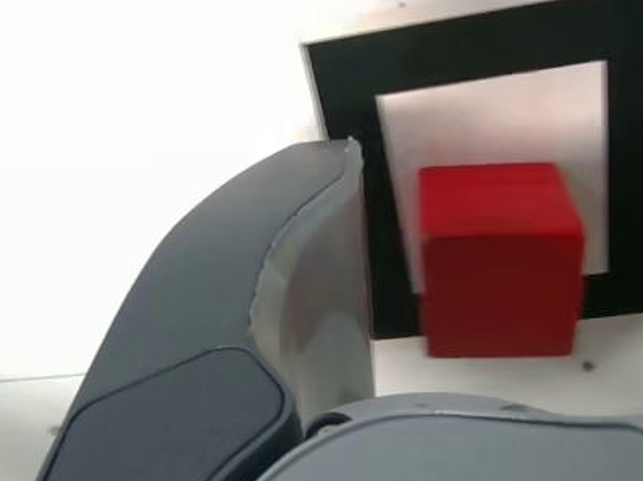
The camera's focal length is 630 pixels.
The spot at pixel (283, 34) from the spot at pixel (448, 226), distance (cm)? 7 cm
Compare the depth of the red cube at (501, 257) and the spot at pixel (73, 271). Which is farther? the spot at pixel (73, 271)
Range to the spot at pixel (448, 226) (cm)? 16 cm
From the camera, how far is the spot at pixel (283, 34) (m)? 0.17 m
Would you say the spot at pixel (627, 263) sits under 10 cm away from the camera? no
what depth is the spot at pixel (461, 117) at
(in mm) 177 mm
